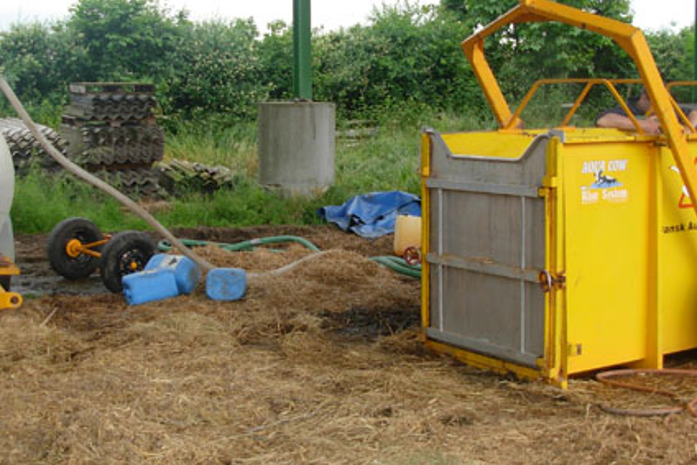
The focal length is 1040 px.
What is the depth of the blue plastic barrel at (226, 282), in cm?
896.9
